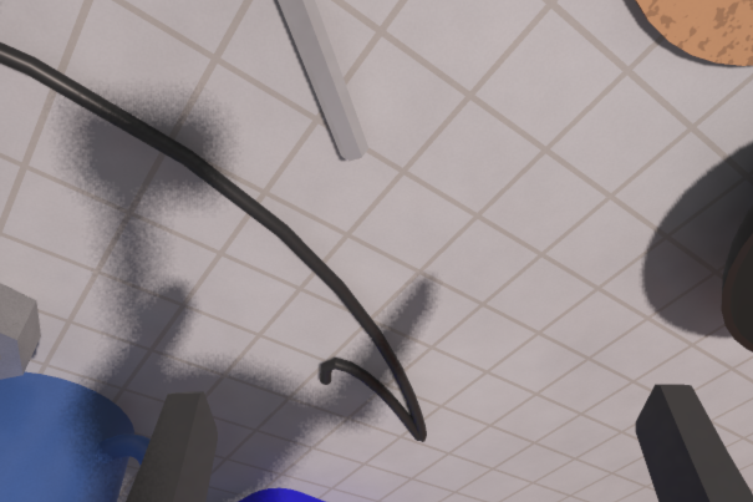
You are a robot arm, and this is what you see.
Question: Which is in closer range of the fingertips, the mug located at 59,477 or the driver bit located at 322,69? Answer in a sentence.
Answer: Among the mug located at 59,477 and the driver bit located at 322,69, the end effector's fingertips are closer to the driver bit.

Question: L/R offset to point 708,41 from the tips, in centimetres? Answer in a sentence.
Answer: Centering the tool tip on point 708,41 calls for a sideways translation of 8.7 centimeters right.

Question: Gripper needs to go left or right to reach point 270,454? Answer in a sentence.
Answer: Relative to the gripper, point 270,454 is on the left.

